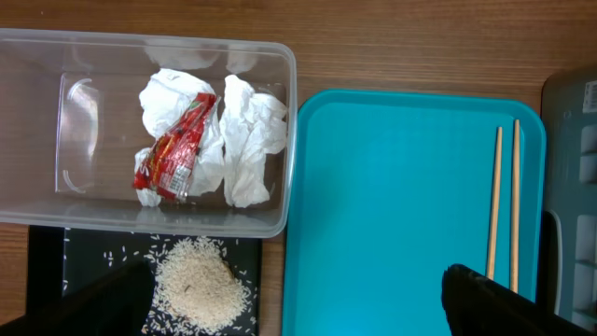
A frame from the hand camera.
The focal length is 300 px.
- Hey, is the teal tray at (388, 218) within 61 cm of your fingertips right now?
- Yes
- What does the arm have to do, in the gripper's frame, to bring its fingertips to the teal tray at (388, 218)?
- Right: 11.2 cm; down: 15.1 cm; forward: 24.2 cm
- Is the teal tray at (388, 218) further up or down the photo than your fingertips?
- Up
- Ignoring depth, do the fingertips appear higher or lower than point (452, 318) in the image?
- Higher
